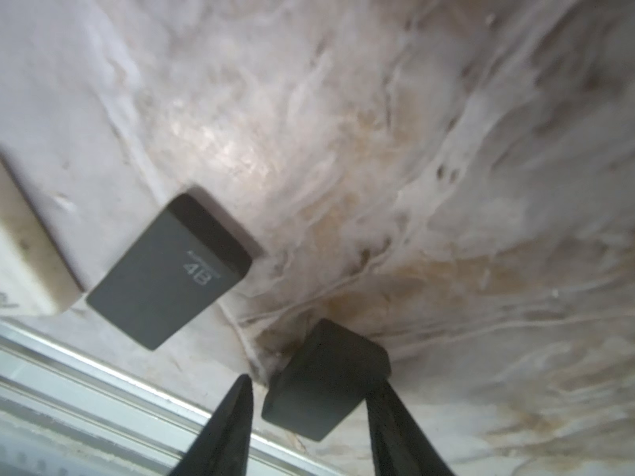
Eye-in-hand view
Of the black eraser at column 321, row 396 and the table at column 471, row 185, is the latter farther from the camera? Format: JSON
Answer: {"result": false}
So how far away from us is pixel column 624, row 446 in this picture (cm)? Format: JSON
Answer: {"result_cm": 10.1}
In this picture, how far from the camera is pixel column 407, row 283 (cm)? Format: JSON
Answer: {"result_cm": 7.6}
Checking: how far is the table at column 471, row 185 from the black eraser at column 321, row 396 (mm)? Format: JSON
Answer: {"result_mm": 73}
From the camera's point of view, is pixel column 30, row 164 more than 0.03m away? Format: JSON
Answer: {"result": true}
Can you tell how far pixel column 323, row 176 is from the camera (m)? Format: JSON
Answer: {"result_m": 0.064}
